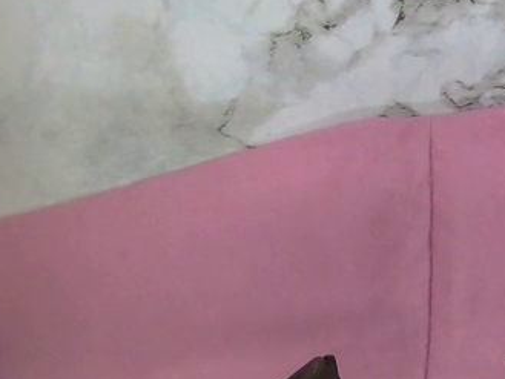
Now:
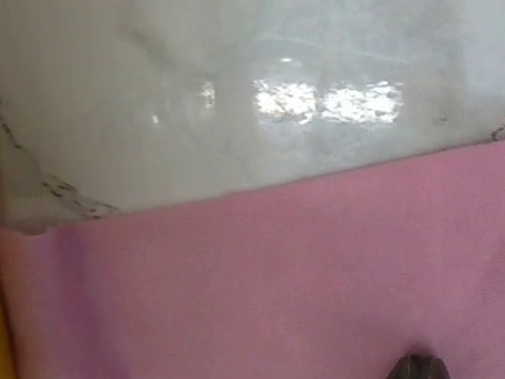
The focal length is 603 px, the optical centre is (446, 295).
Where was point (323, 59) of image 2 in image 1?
[82, 95]
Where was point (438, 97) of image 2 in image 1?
[172, 109]
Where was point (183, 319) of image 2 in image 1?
[6, 313]
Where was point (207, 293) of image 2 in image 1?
[24, 288]
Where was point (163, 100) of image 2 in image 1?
out of view
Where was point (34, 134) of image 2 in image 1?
out of view
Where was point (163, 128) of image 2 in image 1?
out of view
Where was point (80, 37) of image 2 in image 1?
out of view
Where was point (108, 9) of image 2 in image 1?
out of view
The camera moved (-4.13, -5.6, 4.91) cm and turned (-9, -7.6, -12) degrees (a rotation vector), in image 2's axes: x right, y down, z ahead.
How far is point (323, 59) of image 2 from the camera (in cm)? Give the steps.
In image 1: (82, 95)
Lens distortion: too large to triangulate
Depth ≈ 12.7 cm
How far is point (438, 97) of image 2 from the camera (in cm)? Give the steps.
In image 1: (172, 109)
Lens distortion: small
Corrected for the turn = (172, 109) rotated by (9, 7.6, 12) degrees = (303, -36)
Shift in x = 303 − 438 = -135 px
Pixels from centre = 303 − 446 = -143 px
Depth = (focal length × move right − pixels from centre × move ahead) ÷ shift = (603 × (-4.13) − (-143) × 4.91) ÷ (-135) = (-2490.39 − (-702.13)) ÷ (-135) = -1788.26 ÷ (-135) = 13.2 cm
